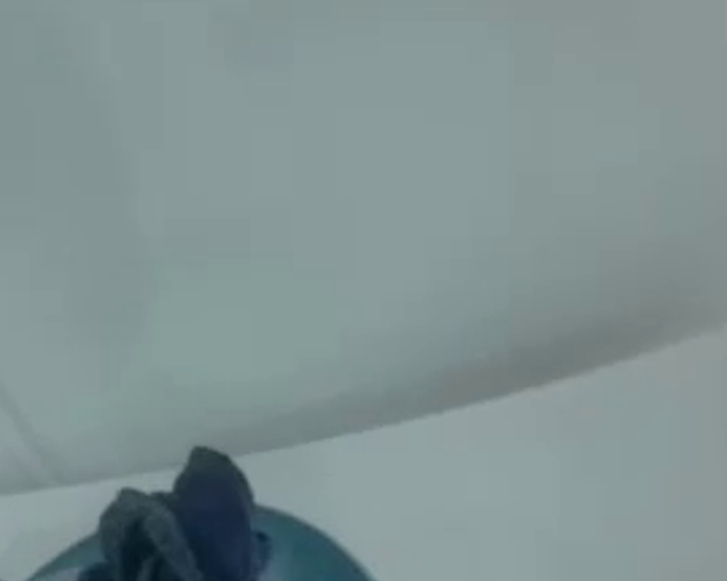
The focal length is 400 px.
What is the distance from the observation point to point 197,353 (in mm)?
371

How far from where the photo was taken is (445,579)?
206 mm

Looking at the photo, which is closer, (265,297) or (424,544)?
(424,544)

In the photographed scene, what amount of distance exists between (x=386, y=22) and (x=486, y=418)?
1.048ft

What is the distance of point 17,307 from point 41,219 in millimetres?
99

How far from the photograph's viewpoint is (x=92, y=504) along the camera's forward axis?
282 mm

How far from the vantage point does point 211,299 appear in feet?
1.182

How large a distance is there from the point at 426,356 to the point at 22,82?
0.464 meters

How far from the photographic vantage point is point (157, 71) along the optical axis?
0.296 meters

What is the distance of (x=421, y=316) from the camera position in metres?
0.424

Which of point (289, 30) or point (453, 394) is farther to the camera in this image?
point (453, 394)

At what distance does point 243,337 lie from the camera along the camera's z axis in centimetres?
37.9

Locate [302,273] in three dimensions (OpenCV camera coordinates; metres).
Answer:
(-0.053, -0.016, 0.379)

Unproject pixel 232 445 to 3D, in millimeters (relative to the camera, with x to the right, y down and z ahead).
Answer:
(-133, 169, 411)

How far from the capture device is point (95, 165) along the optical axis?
29.7 cm

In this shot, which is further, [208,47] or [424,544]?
[208,47]

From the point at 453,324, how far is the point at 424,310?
1.44 inches
